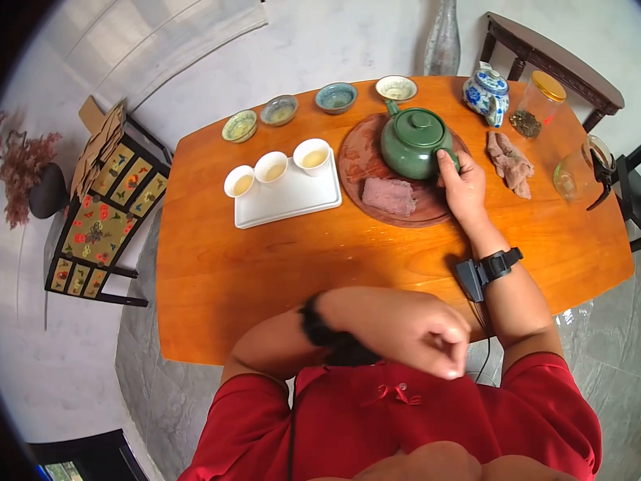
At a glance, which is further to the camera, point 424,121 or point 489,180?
point 489,180

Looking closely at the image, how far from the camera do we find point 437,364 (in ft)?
0.569

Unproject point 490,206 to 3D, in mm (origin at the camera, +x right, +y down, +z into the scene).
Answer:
(302, -65, 362)

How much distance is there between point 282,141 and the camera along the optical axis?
0.514 meters

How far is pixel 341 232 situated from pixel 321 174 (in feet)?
0.365

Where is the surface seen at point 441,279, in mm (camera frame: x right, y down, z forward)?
(188, 62, 351)

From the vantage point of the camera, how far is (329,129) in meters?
0.495

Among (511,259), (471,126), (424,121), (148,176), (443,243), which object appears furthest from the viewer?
(148,176)

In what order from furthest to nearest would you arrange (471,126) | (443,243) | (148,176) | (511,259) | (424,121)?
(148,176) → (471,126) → (443,243) → (424,121) → (511,259)

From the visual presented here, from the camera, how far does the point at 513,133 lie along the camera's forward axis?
39.0 centimetres

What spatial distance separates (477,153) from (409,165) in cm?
18.1

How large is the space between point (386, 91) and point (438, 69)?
0.792 m

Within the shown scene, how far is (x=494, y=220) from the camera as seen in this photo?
0.352 meters

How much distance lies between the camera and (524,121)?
0.366m

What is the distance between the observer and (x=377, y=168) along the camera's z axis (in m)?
0.412

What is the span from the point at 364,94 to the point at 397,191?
0.935 feet

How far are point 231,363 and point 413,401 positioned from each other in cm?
24.0

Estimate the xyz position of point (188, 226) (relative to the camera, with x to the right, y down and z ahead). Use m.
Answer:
(-0.297, -0.033, 0.497)

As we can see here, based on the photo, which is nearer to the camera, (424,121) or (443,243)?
(424,121)

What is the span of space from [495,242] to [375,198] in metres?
0.192

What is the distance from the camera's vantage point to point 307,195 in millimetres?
430

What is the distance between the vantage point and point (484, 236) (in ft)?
0.952

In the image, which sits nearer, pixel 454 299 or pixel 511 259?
pixel 511 259
